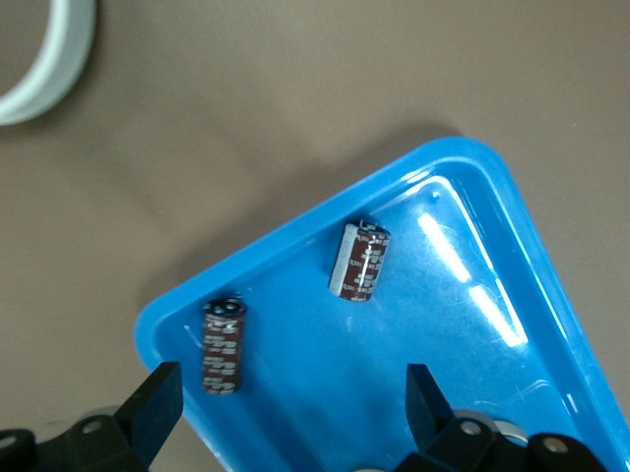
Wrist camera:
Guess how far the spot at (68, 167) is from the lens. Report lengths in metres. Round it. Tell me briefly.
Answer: Looking through the camera, the spot at (68, 167) is about 0.26 metres away.
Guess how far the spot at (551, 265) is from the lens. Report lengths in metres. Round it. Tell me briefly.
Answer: Looking through the camera, the spot at (551, 265) is about 0.23 metres away.
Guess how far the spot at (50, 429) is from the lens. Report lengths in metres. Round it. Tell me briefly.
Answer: Looking through the camera, the spot at (50, 429) is about 0.31 metres away.
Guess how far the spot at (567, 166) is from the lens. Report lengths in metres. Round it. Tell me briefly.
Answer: Looking through the camera, the spot at (567, 166) is about 0.24 metres away.
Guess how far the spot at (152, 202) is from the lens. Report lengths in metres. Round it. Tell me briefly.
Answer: Looking through the camera, the spot at (152, 202) is about 0.26 metres away.
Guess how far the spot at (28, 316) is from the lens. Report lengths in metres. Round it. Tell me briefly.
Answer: Looking through the camera, the spot at (28, 316) is about 0.29 metres away.
